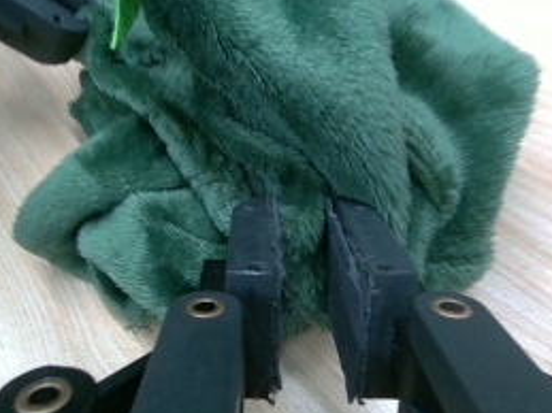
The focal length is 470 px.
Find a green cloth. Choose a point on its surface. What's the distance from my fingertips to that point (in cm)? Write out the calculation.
Where the fingertips would meet: pixel (295, 231), depth ≈ 11.2 cm
Green cloth: pixel (305, 81), depth ≈ 10.8 cm
Forward = object depth - fingertip depth = 10.8 - 11.2 = -0.4 cm
Right of the fingertips ≈ 0.2 cm
Down from the fingertips ≈ -3.5 cm
Total distance = √(forward² + right² + down²) = √((-0.4)² + 0.2² + (-3.5)²) = 3.5 cm
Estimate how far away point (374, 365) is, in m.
0.076
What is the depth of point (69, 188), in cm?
12.8
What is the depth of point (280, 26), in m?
0.114
